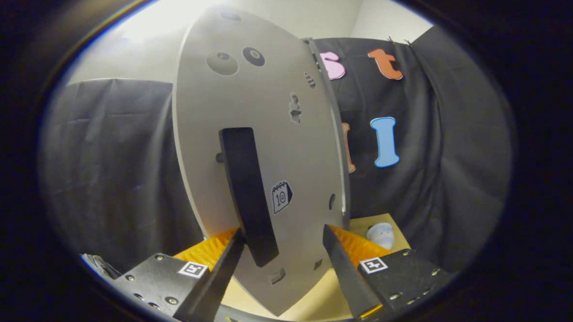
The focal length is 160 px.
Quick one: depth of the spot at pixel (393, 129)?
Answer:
73 cm
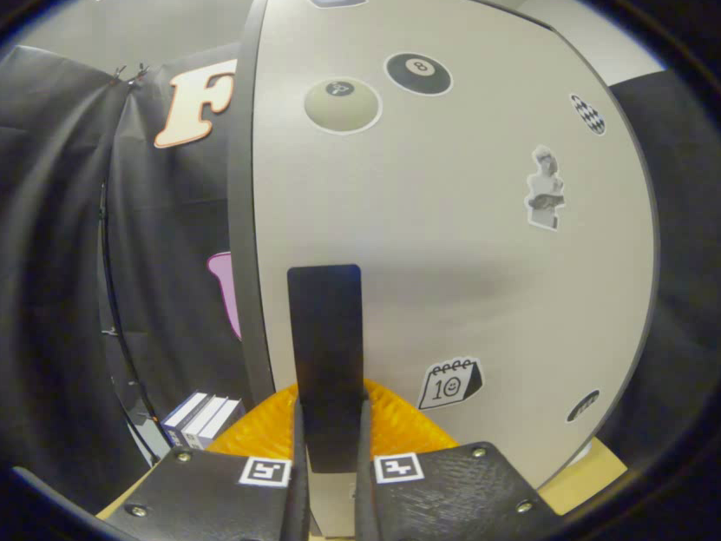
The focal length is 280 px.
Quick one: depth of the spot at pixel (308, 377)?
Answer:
12 cm
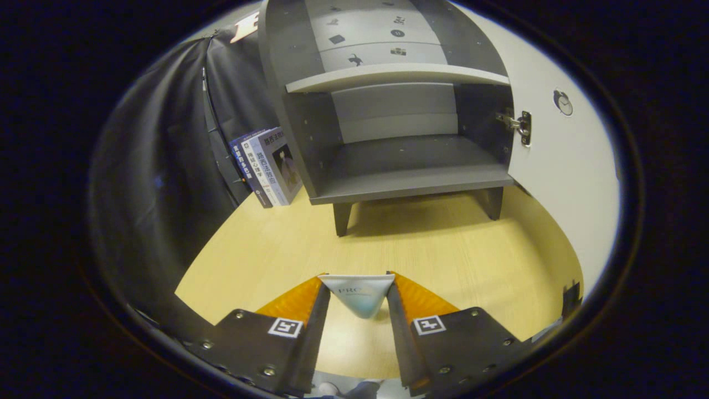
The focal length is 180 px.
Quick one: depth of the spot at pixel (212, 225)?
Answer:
69 cm
